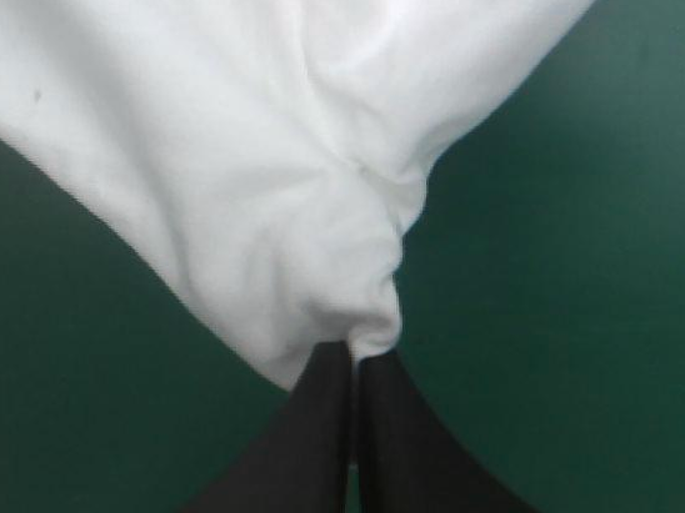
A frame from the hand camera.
Can you tell how far pixel column 439, row 87 is from the camera?
A. 236 millimetres B. 131 millimetres
Answer:
B.
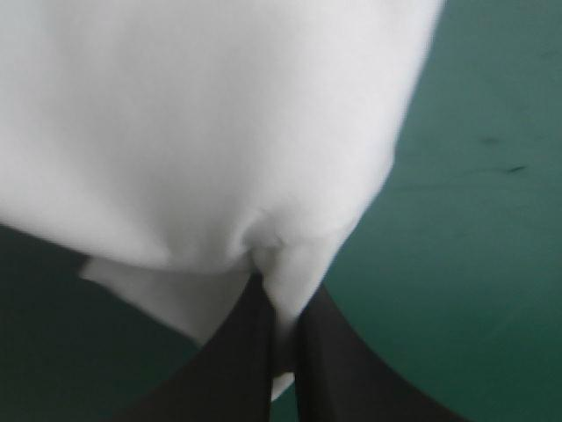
Can you tell how far pixel column 421, row 202 is from the camera?
A. 96 millimetres B. 158 millimetres
Answer:
B.
